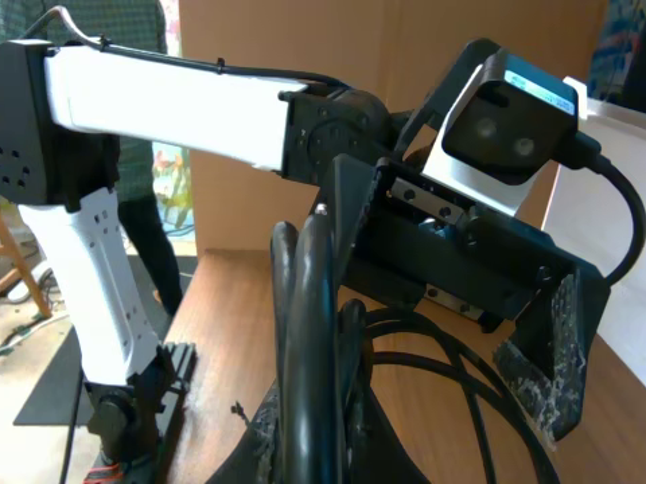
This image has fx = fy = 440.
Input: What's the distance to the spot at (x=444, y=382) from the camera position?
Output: 70.4 centimetres
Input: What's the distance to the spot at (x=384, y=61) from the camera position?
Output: 88.1 centimetres
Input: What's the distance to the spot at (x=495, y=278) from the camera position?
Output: 22.6 centimetres
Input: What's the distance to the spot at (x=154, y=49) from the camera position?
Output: 126.3 centimetres
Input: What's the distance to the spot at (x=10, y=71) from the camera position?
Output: 29.9 centimetres
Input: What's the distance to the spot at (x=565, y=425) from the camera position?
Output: 15.5 centimetres
